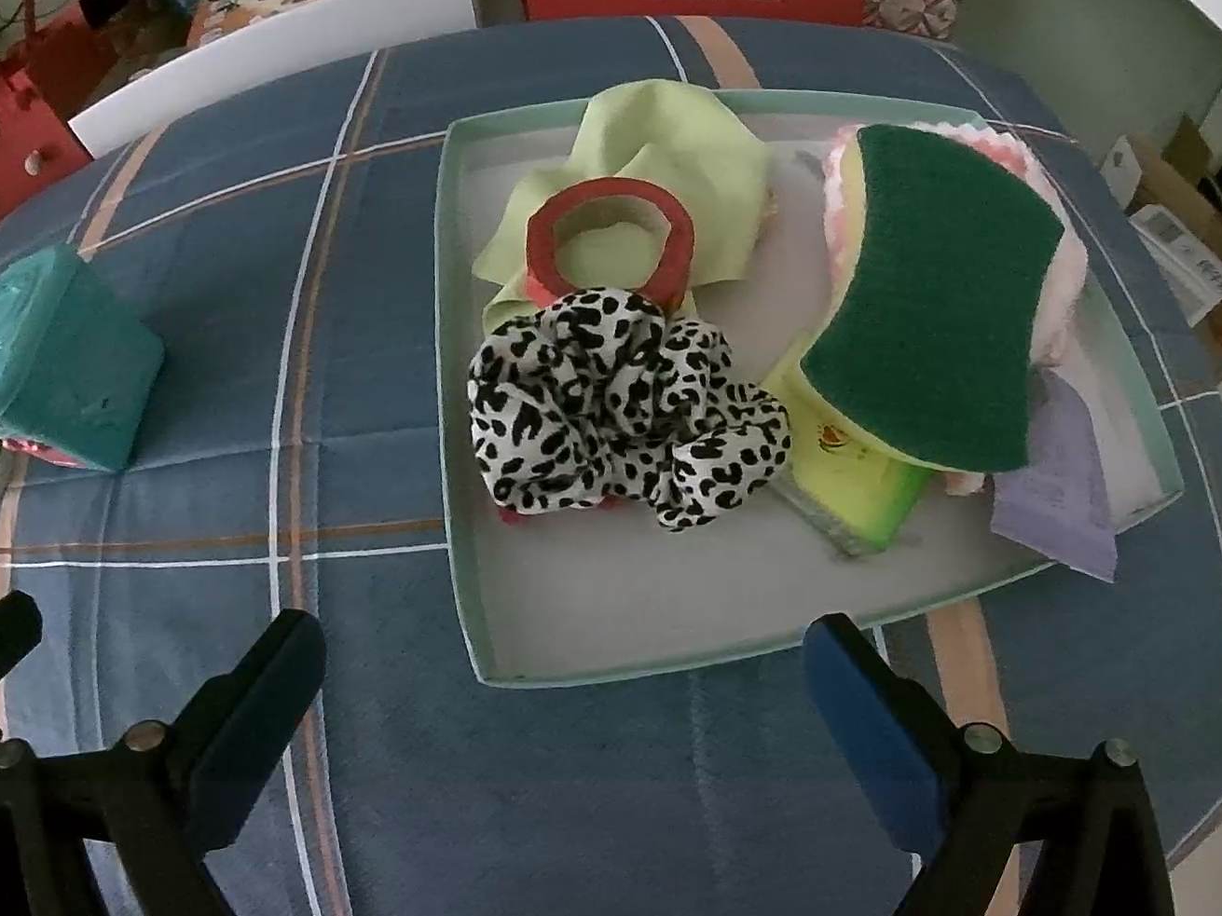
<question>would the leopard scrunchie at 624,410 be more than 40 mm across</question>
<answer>yes</answer>
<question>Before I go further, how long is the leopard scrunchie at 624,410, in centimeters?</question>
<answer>I'd say 8.3 cm.</answer>
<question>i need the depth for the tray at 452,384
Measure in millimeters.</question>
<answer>Roughly 180 mm from the viewpoint.</answer>
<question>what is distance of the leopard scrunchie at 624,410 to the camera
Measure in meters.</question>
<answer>It's 0.150 m away.</answer>
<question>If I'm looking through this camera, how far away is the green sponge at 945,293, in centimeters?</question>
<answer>The camera is 12.5 cm from the green sponge at 945,293.</answer>
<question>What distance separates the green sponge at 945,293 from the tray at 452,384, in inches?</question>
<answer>Around 5.9 in.</answer>
